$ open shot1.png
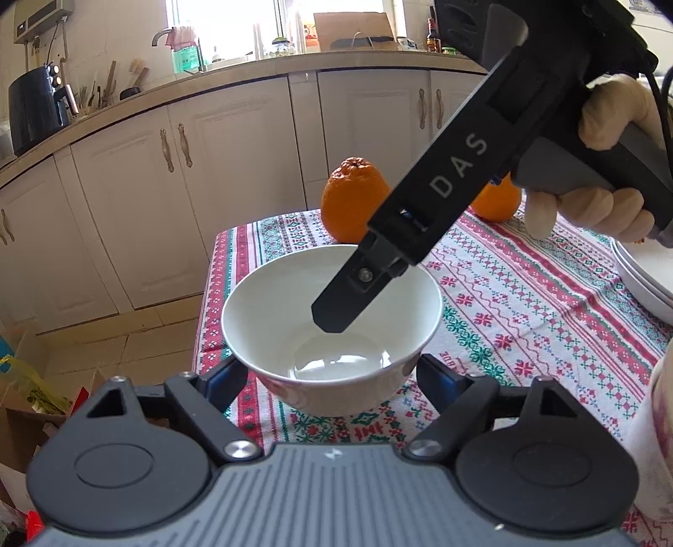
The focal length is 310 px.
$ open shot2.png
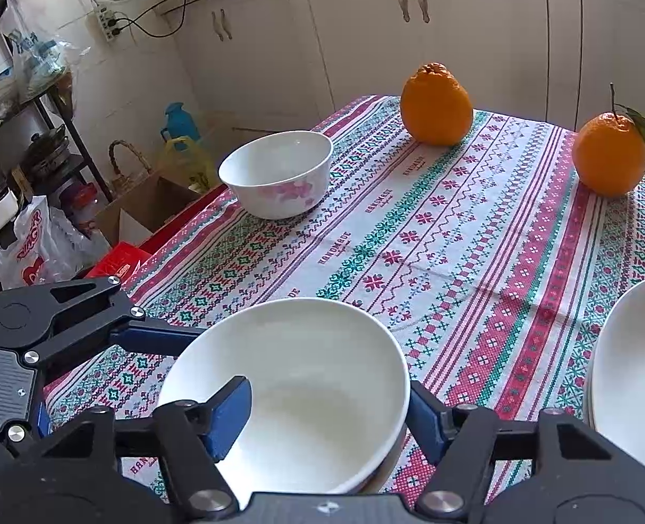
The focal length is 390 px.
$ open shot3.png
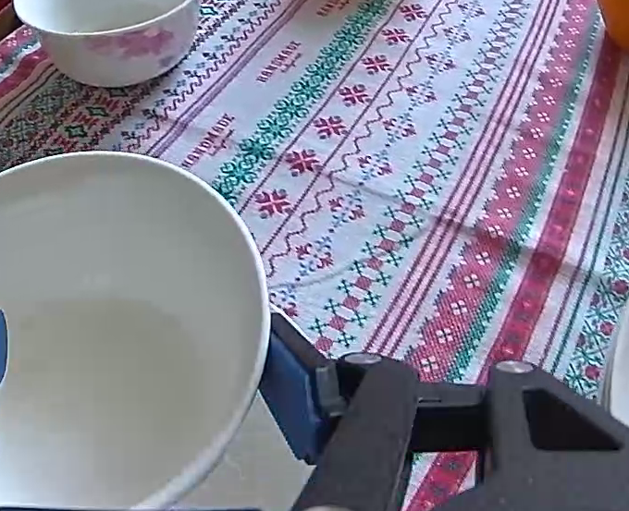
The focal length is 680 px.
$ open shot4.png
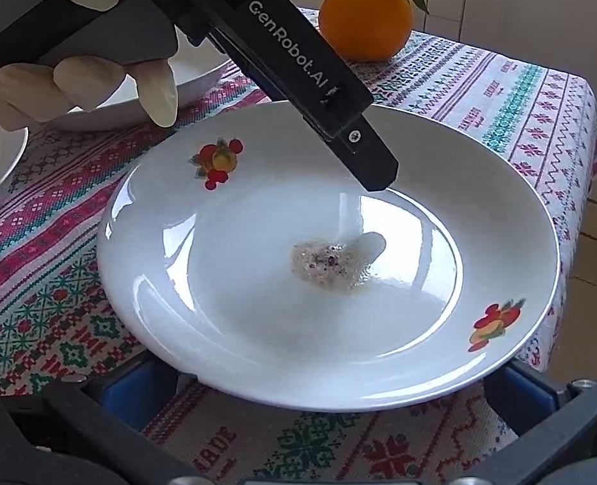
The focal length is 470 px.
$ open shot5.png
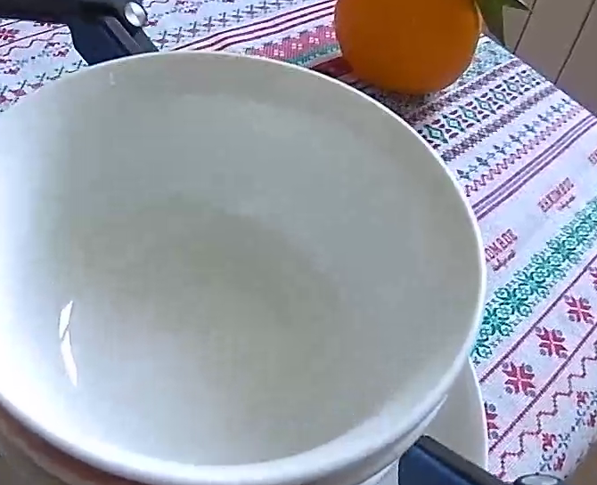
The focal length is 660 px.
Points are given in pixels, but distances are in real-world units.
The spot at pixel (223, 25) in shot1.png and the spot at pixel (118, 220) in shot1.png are 982 millimeters apart.
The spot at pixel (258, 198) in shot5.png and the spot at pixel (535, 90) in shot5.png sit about 307 millimeters from each other.
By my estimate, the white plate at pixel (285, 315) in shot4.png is 160 millimeters from the camera.
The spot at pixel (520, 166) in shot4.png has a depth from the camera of 260 millimeters.
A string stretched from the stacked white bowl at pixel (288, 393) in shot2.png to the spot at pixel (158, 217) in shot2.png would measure 1044 millimeters.
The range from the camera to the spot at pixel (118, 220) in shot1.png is 842 millimeters.
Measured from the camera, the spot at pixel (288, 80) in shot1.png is 760 millimeters away.
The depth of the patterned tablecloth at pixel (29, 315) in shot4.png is 176 millimeters.
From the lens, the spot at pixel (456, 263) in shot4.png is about 171 millimeters away.
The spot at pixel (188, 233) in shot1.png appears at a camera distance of 939 millimeters.
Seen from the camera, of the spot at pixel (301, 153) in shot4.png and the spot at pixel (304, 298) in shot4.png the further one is the spot at pixel (301, 153) in shot4.png.
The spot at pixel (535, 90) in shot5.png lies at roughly 399 millimeters from the camera.
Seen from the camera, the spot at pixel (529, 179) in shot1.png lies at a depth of 105 millimeters.
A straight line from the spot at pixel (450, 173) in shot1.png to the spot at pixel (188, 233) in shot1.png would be 1012 millimeters long.
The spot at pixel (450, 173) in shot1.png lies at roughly 70 millimeters from the camera.
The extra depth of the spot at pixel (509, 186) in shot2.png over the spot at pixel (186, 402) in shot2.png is 234 millimeters.
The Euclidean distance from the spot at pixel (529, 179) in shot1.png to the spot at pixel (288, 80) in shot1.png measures 875 millimeters.
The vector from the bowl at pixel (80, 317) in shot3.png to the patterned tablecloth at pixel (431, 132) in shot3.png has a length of 220 millimeters.
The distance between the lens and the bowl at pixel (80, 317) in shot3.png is 168 millimeters.
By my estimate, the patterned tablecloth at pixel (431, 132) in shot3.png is 338 millimeters from the camera.
